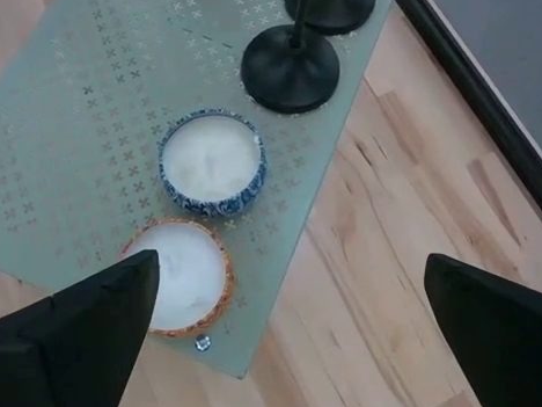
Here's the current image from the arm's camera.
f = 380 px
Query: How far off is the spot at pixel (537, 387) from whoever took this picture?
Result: 71 millimetres
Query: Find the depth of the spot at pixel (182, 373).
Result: 346 millimetres
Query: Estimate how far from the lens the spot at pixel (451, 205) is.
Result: 411 millimetres
